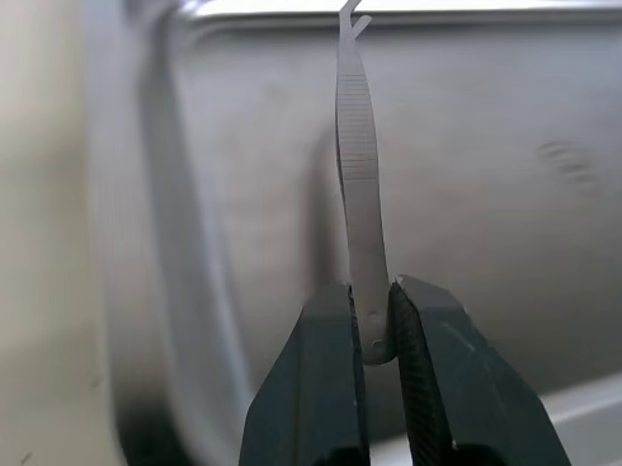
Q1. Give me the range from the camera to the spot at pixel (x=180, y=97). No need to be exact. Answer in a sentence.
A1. The estimated depth of the spot at pixel (x=180, y=97) from the camera is 17 cm.

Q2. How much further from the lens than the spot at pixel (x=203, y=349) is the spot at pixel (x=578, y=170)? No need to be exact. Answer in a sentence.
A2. The spot at pixel (x=578, y=170) is farther from the camera than the spot at pixel (x=203, y=349) by 6 cm.

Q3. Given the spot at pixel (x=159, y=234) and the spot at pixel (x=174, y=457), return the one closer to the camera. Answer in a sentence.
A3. In the comparison between the spot at pixel (x=159, y=234) and the spot at pixel (x=174, y=457), the closer to the camera is the spot at pixel (x=174, y=457).

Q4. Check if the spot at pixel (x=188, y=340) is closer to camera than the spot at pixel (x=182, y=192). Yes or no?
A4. yes

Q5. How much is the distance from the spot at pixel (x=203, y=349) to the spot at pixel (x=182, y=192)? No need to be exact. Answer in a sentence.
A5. The spot at pixel (x=203, y=349) and the spot at pixel (x=182, y=192) sit about 5 cm from each other.

